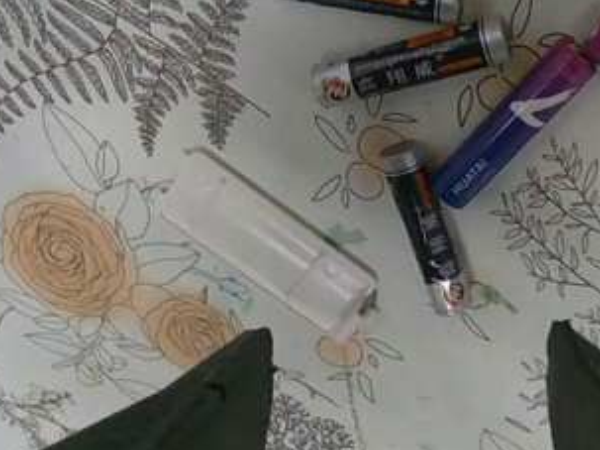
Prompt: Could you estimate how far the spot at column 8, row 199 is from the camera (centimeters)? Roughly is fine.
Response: 22 cm

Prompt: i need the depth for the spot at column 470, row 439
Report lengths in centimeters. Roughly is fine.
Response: 21 cm

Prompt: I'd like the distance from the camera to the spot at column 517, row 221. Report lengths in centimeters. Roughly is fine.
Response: 18 cm

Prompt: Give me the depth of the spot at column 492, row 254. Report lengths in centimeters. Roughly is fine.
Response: 18 cm

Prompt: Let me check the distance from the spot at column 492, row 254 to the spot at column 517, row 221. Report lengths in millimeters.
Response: 11 mm

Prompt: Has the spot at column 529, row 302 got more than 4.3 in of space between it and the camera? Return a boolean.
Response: true

